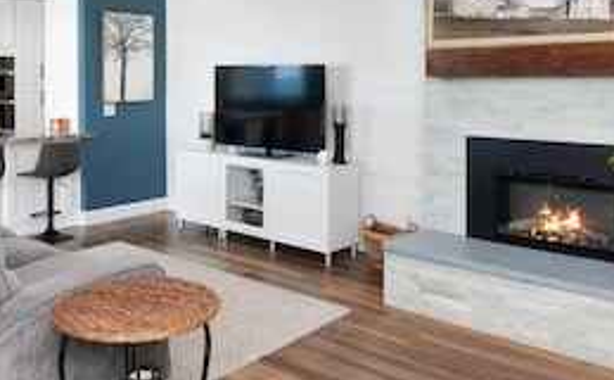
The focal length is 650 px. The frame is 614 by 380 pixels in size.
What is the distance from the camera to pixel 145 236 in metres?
5.74

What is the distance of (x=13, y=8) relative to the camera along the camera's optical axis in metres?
7.02

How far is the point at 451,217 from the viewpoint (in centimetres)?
444

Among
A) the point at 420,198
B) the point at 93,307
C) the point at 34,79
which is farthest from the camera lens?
the point at 34,79

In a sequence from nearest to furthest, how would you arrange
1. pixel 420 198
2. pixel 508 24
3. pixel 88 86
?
pixel 508 24 < pixel 420 198 < pixel 88 86

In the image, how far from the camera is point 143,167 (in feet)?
21.5

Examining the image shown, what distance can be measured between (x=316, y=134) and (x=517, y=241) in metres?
1.80

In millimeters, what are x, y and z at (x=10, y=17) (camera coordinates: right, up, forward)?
(-3326, 1938, 7012)

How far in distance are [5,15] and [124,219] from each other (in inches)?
110

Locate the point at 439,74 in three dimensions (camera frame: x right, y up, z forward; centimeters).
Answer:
(87, 77, 428)

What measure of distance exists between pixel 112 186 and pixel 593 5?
4494mm

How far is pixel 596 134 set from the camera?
3.81m

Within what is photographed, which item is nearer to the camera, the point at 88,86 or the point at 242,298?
the point at 242,298

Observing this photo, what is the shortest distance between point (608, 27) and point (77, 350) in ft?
10.5

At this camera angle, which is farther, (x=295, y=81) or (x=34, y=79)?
(x=34, y=79)

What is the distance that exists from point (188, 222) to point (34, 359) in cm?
372

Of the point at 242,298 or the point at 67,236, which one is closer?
the point at 242,298

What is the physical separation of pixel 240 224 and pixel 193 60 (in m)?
1.86

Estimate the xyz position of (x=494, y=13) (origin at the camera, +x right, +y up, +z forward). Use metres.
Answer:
(1.16, 1.11, 4.02)

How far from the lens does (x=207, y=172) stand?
18.7ft

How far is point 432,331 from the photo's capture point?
3728 mm

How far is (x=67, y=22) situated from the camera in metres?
5.91

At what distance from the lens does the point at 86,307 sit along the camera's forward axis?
7.57 ft
